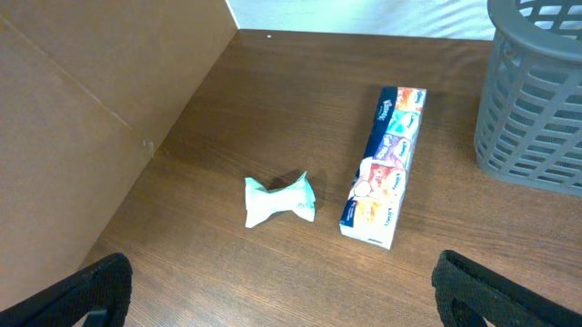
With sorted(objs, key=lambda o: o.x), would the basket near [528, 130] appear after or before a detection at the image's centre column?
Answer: After
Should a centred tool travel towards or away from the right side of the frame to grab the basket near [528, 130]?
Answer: Towards
